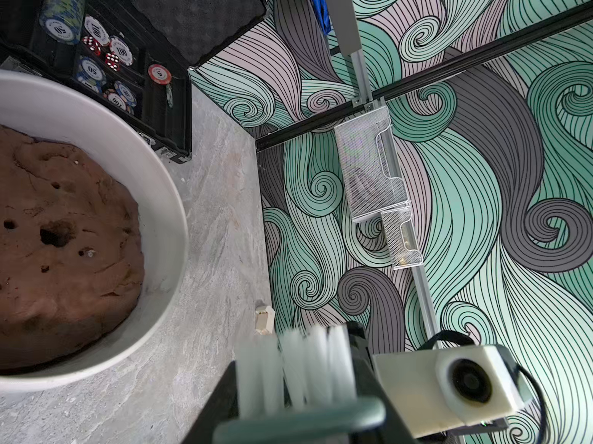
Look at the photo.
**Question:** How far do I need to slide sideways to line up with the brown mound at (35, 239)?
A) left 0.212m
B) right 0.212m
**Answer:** A

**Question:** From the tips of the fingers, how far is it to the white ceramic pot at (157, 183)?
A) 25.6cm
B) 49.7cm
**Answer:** A

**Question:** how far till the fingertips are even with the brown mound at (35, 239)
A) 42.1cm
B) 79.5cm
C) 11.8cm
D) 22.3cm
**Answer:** C

